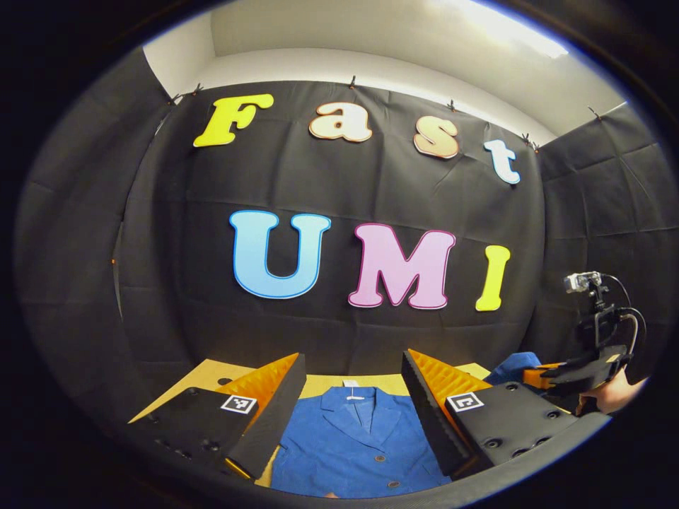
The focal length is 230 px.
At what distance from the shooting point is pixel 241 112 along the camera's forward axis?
663 millimetres

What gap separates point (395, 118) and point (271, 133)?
1.582 ft

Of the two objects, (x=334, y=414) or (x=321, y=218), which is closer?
(x=334, y=414)

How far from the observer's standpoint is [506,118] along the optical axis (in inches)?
32.29

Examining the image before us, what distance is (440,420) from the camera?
5.8 centimetres

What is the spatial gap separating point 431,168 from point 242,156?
2.265 feet

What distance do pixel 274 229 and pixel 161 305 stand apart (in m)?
0.560

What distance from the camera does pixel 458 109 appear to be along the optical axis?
0.773 m

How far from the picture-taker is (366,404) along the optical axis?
22.25 inches

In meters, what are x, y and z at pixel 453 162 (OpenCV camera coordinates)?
(0.452, -0.428, 0.760)

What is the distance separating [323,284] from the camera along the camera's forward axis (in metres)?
0.737

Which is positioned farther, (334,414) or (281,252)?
(281,252)

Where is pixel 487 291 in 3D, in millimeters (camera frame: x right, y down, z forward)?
(611, 170, 781)

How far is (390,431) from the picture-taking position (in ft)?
1.373

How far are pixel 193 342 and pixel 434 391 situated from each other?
3.039 ft

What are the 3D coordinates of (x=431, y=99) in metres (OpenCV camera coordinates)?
(0.409, -0.832, 0.756)

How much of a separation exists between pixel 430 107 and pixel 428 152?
0.299 meters

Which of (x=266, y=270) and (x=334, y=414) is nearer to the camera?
(x=334, y=414)

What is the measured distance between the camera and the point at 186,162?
0.651 meters

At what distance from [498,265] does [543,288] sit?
378 millimetres

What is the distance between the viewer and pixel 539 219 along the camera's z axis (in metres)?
0.798
